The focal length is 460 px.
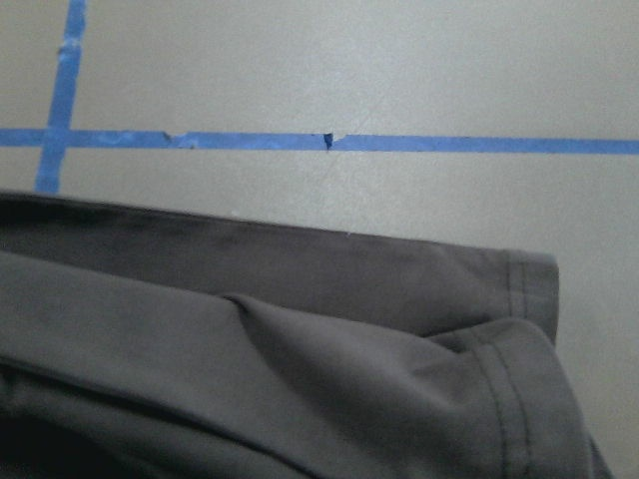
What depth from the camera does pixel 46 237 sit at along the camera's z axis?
0.621 ft

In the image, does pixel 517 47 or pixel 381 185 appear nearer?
pixel 381 185

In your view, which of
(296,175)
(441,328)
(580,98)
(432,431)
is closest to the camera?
(432,431)

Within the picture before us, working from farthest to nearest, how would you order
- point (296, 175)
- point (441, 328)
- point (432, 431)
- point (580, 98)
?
point (580, 98) > point (296, 175) > point (441, 328) > point (432, 431)

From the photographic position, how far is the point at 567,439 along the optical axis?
17.0 cm

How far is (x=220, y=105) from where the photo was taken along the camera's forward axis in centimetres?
23.5

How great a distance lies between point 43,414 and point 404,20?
281mm

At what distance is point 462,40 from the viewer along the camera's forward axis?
0.946 ft

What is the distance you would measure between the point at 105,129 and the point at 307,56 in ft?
0.378

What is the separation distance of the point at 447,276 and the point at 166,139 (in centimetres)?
14.7

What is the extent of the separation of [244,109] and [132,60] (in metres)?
0.064

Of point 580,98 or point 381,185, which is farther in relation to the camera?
point 580,98

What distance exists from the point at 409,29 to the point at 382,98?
63 millimetres

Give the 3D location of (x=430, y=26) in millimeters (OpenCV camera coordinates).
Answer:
(69, -133, 289)

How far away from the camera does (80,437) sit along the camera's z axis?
0.565 feet

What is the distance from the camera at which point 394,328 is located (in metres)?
0.196

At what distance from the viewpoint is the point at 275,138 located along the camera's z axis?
0.232m

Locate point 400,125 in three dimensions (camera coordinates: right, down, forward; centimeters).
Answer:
(4.3, -6.1, 24.9)

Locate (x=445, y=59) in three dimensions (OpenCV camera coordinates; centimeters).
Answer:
(7.5, -10.8, 27.8)

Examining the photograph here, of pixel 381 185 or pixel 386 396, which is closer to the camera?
pixel 386 396

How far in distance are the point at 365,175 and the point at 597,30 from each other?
0.718 ft

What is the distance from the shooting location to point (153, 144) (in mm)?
219

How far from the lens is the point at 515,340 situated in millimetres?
182
